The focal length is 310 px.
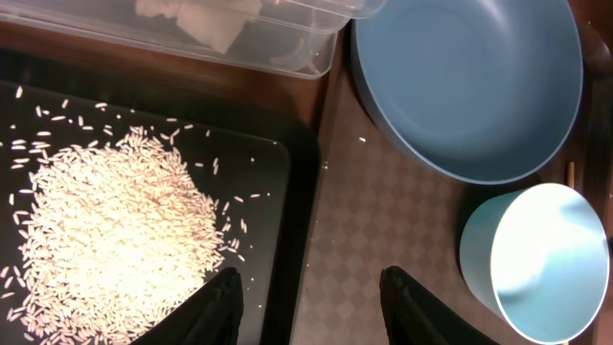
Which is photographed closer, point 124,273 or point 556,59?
point 124,273

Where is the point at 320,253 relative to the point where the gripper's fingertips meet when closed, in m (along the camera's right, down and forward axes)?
(0.009, 0.026, 0.136)

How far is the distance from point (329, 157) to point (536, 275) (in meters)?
0.218

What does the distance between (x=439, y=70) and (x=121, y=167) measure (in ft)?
0.853

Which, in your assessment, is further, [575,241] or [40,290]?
[575,241]

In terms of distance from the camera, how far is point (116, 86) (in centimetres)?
17.7

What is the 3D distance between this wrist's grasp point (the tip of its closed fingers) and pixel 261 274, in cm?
13.3

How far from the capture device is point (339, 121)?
0.242 meters

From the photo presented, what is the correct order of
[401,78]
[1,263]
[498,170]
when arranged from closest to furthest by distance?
[1,263], [498,170], [401,78]

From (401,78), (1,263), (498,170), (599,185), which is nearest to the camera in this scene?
(1,263)

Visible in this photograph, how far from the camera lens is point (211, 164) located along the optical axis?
21.4 cm

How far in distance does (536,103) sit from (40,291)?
0.386 meters

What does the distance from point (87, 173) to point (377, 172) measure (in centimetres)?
20.1

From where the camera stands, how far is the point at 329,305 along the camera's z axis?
0.231 m

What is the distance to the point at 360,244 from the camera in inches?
9.48

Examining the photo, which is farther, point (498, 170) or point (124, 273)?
point (498, 170)

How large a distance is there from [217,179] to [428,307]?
0.174 meters

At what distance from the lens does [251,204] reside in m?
0.220

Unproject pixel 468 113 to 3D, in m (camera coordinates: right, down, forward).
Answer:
(0.143, -0.053, 0.277)

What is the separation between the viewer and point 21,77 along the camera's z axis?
0.594 feet

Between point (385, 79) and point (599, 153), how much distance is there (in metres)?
0.248

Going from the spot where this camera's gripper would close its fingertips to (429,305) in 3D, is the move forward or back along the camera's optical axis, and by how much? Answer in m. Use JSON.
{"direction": "back", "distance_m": 0.028}

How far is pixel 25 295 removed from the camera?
18.0 cm

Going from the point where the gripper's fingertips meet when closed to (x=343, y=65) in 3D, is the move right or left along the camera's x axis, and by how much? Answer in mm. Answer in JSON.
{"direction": "right", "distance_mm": 28}

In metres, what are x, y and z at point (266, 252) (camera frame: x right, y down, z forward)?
(-0.030, 0.056, 0.220)

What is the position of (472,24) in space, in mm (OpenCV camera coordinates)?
(150, -136, 284)

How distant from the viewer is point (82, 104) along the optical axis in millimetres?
194
